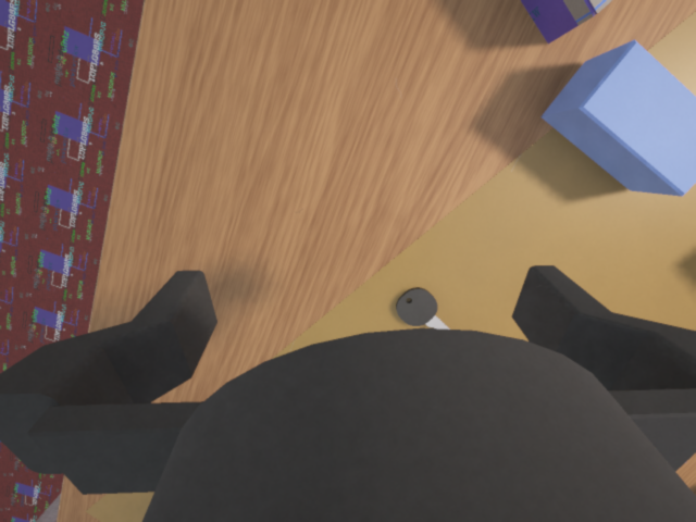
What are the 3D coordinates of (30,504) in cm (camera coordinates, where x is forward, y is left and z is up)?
(143.7, 143.3, -109.9)

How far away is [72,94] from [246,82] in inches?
44.70

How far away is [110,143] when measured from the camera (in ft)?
3.17

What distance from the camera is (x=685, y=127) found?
5.57 inches

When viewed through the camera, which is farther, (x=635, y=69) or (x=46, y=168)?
(x=46, y=168)

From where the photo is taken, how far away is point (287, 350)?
218 millimetres

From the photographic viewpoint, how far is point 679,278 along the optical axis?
19.6cm

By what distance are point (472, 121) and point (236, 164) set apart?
0.438ft

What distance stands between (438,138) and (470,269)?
0.263 ft

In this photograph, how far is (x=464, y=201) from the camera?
185 mm

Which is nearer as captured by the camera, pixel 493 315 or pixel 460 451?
pixel 460 451

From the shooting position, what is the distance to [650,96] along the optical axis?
138 millimetres

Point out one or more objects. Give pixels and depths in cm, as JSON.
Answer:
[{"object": "key", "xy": [419, 309], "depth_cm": 20.3}, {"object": "block", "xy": [631, 120], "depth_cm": 14.1}]

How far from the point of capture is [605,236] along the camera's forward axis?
0.19 metres

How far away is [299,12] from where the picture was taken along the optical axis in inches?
6.28

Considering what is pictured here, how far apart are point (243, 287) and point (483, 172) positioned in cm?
16.1

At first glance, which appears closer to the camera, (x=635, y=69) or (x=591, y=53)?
(x=635, y=69)

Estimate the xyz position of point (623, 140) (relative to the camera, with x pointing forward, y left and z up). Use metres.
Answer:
(0.144, -0.125, 0.054)
